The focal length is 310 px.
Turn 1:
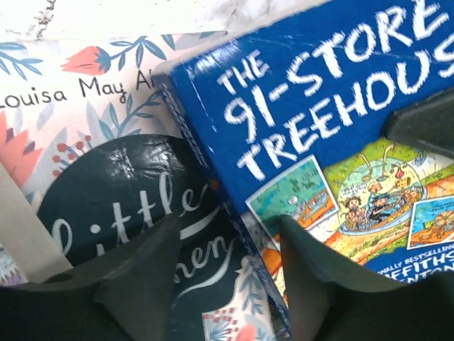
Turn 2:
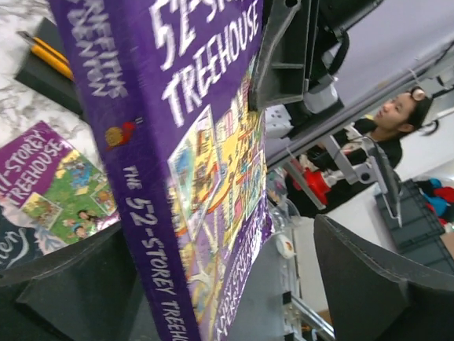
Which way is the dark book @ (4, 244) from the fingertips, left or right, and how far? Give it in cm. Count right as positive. -23.0
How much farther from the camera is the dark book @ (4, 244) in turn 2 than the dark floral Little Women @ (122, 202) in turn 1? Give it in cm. 16.9
